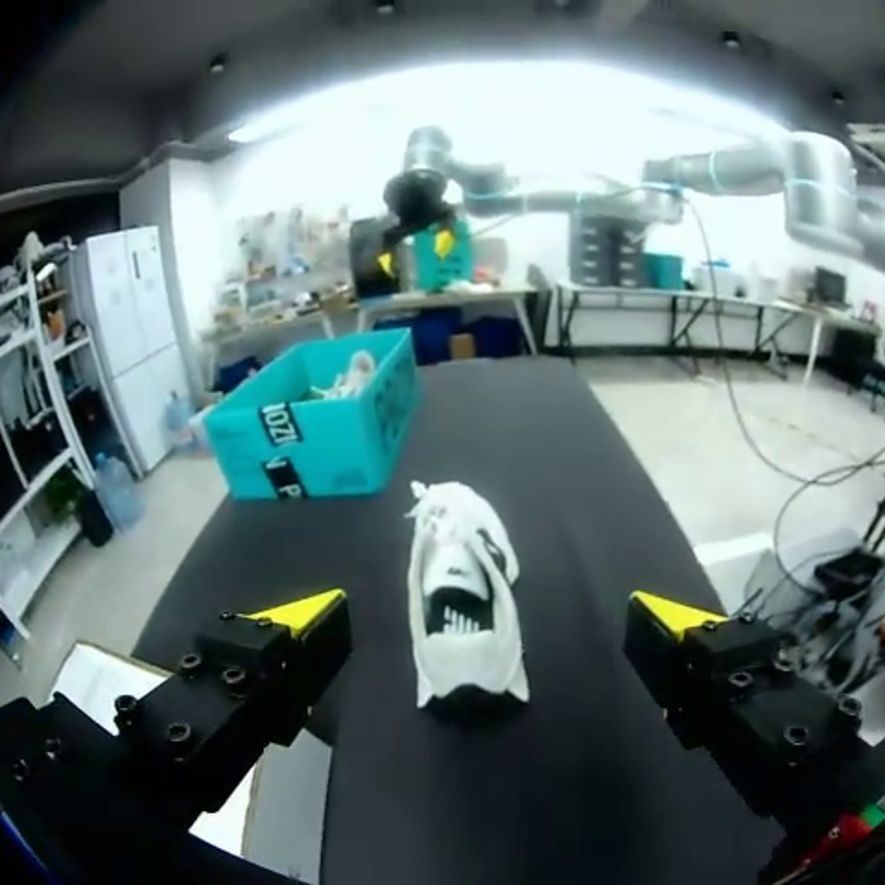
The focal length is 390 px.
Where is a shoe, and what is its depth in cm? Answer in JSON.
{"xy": [474, 644], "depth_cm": 22.9}
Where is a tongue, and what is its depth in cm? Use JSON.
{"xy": [452, 566], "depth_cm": 32.5}
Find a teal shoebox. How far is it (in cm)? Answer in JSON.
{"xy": [281, 443], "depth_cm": 50.3}
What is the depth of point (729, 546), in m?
1.297
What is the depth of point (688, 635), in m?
0.069
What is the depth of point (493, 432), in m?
0.707
